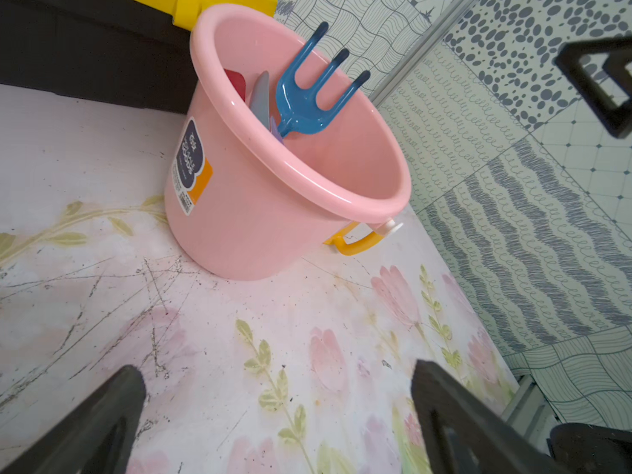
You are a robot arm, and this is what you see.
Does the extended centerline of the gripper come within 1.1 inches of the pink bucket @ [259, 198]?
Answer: Yes
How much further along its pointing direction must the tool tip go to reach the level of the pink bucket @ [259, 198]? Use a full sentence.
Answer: Moving straight along its axis, the tool tip reaches the level of the pink bucket @ [259, 198] after 12.6 centimetres.
